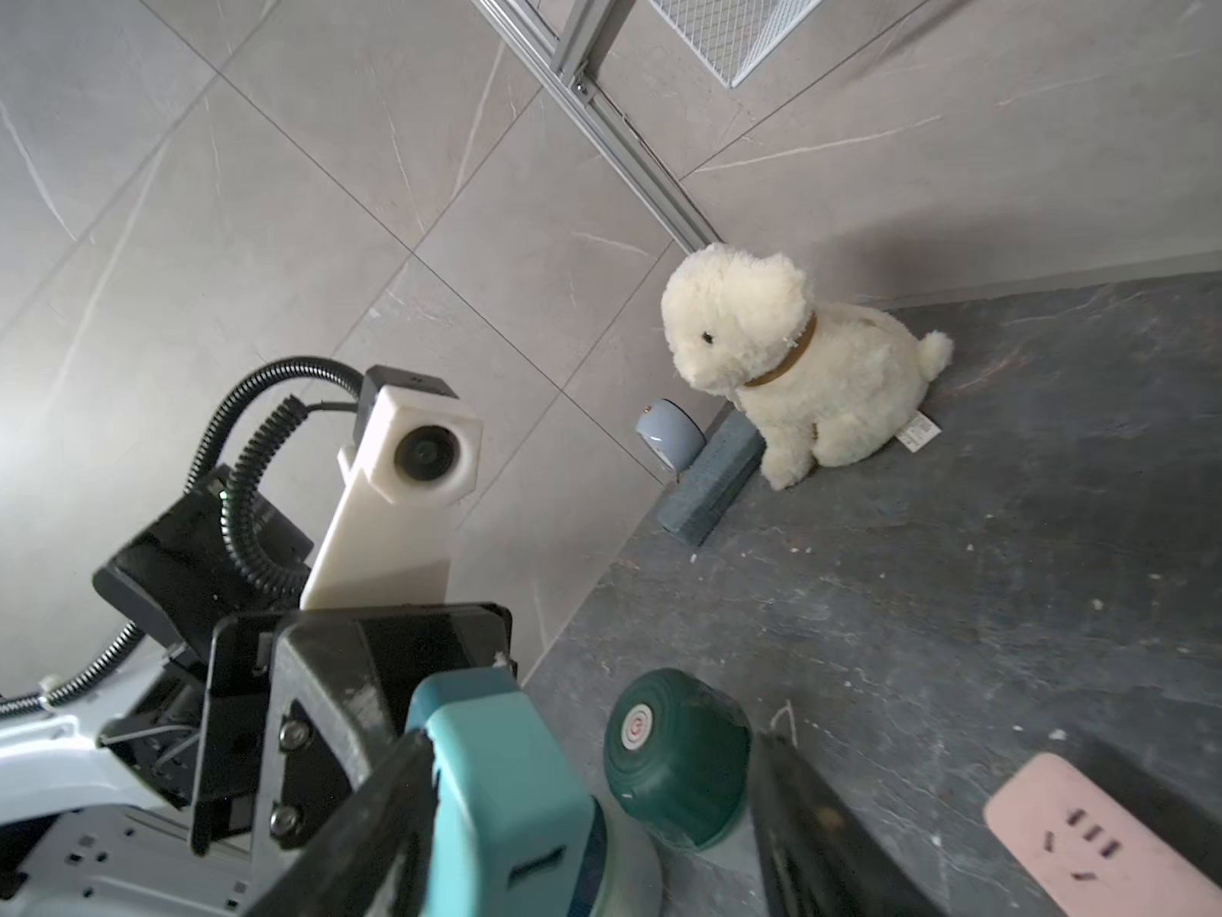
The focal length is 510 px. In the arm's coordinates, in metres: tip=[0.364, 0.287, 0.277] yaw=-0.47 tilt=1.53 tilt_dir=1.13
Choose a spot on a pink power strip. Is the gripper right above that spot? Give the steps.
Pink power strip: at (1107, 870)
Spot straight below the gripper: below the picture
Gap right in the picture ≈ 0.055 m
Gap up in the picture ≈ 0.046 m
Picture right, in the arm's axes = (cos(yaw), sin(yaw)) = (cos(-0.47), sin(-0.47)) = (0.892, -0.453)
Picture up, in the arm's axes = (-sin(yaw), cos(yaw)) = (0.453, 0.892)
Move = gap right × picture right + gap up × picture up = 0.055 × (0.892, -0.453) + 0.046 × (0.453, 0.892) = (0.070, 0.016) m
Target = tip + move = (0.364, 0.287) + (0.070, 0.016) = (0.434, 0.303) m
Length of the move = √(0.070² + 0.016²) = 0.072 m
Lined up (within 0.02 m)? 0.072 ≥ 0.02, so no
